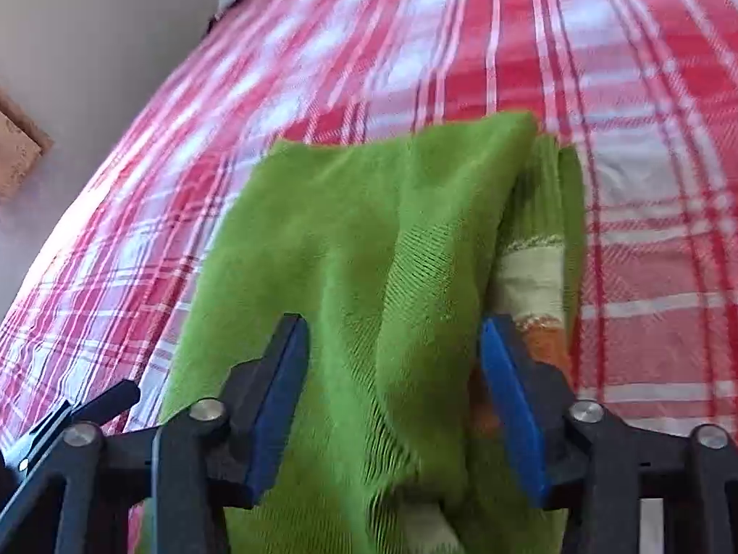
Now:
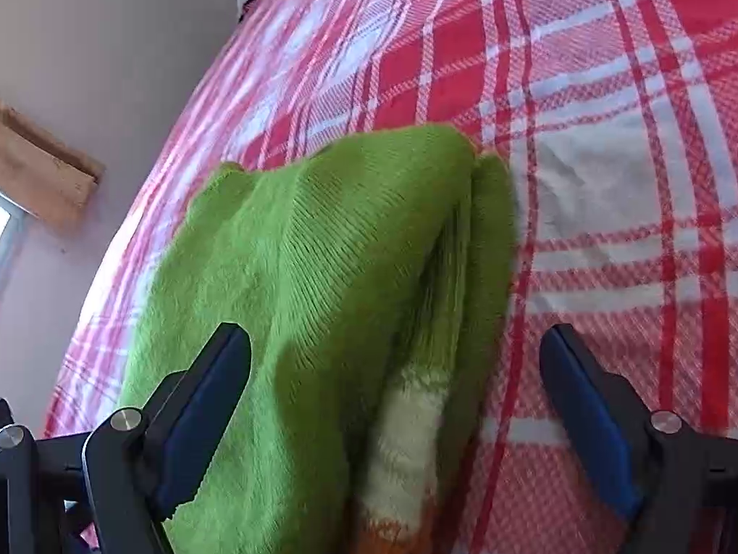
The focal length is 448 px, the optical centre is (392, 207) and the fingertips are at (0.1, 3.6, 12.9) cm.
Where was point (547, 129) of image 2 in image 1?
[598, 142]
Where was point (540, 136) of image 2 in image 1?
[594, 146]
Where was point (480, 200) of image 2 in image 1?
[564, 171]
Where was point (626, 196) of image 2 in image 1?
[657, 183]
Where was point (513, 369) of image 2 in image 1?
[601, 296]
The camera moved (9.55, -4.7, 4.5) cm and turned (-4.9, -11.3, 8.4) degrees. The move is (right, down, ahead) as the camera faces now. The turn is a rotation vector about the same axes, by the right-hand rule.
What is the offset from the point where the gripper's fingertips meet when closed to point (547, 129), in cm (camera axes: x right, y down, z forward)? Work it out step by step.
In image 1: (598, 142)
Lens distortion: too large to triangulate
Estimated depth ≈ 15.7 cm
Right of the camera ≈ 5.7 cm
Down from the camera ≈ -2.9 cm
Offset = (right, down, depth) − fingertips = (5.7, -2.9, 15.7) − (0.1, 3.6, 12.9) = (5.6, -6.5, 2.8) cm
Would the fingertips close on that exact spot? no
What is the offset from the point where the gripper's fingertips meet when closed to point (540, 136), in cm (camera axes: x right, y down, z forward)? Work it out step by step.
In image 1: (594, 146)
Lens distortion: too large to triangulate
Estimated depth ≈ 15.7 cm
Right of the camera ≈ 5.5 cm
Down from the camera ≈ -2.6 cm
Offset = (right, down, depth) − fingertips = (5.5, -2.6, 15.7) − (0.1, 3.6, 12.9) = (5.4, -6.2, 2.8) cm
Would the fingertips close on that exact spot? no
